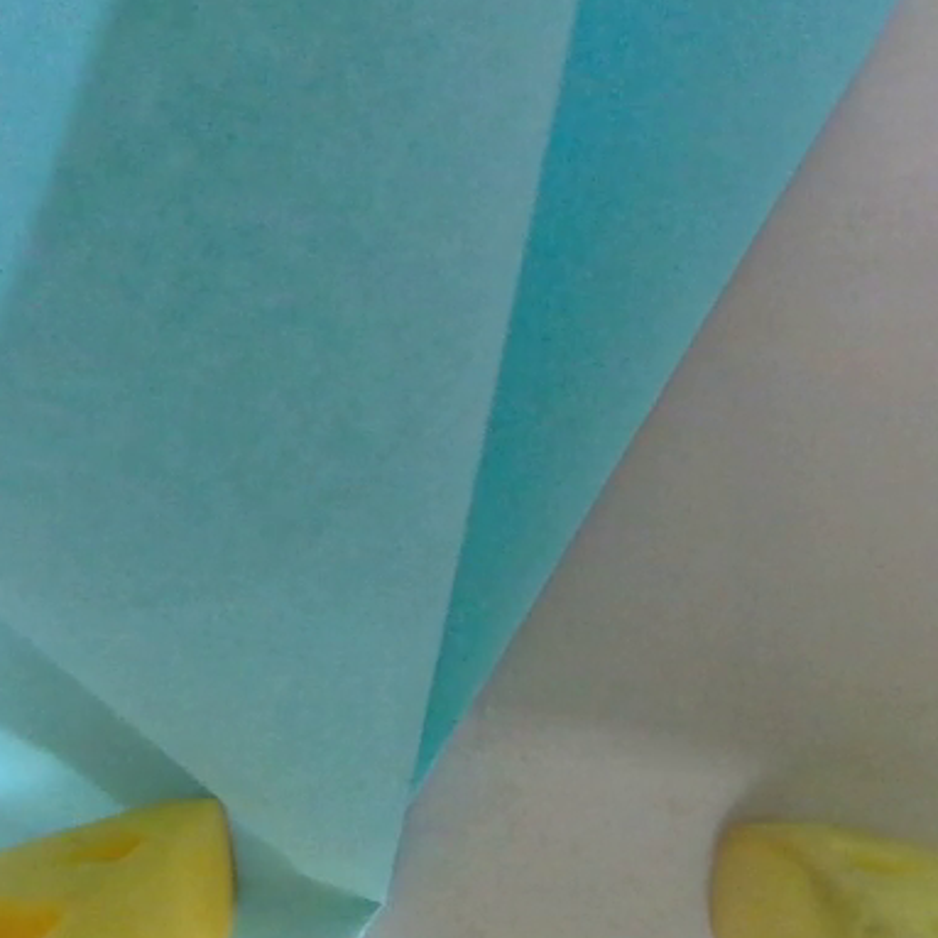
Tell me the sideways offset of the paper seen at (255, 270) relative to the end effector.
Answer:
Left: 18mm
